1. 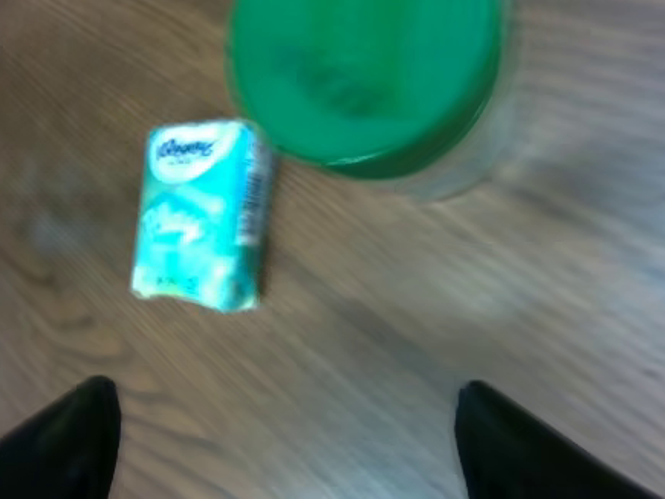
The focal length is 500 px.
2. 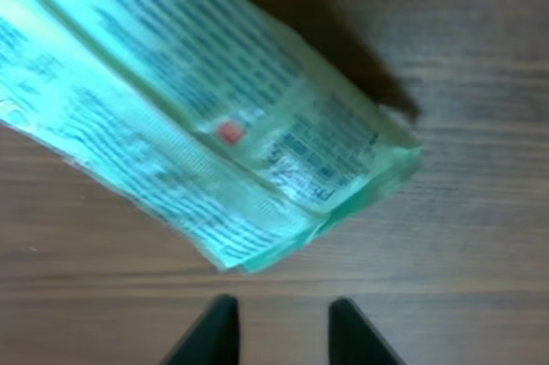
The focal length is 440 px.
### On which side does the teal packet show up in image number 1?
left

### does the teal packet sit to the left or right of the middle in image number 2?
left

